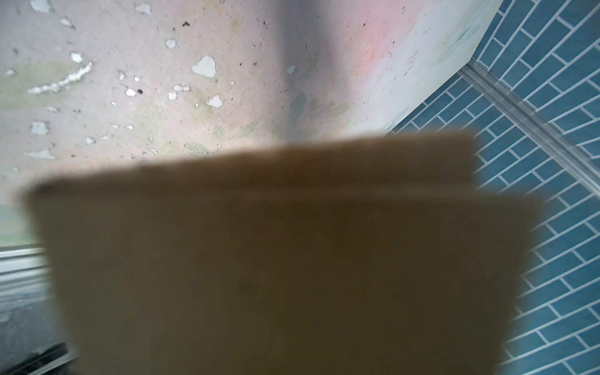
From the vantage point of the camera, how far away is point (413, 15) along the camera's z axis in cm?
29.8

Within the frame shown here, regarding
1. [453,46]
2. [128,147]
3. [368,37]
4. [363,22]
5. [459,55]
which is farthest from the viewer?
[459,55]

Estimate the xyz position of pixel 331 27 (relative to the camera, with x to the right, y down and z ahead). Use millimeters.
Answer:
(44, -182, 232)

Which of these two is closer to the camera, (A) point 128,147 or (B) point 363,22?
(A) point 128,147

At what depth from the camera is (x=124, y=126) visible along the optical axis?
0.18m

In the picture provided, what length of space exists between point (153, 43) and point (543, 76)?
80.1 cm

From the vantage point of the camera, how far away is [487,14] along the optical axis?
1.430 feet

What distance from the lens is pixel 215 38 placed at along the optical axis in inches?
6.77

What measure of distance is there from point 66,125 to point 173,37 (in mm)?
102

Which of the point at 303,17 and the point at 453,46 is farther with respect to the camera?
the point at 453,46

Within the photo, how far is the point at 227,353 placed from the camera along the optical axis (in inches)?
3.00

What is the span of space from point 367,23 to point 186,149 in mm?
263

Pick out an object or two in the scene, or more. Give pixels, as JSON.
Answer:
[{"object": "blurred paper box", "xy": [292, 259]}]

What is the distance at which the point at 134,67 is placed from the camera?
156 millimetres

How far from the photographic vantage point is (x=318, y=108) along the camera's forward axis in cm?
34.1

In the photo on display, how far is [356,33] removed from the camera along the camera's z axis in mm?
261

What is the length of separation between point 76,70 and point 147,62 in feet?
0.14

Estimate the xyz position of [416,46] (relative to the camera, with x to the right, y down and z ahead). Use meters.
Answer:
(0.219, -0.260, 0.370)
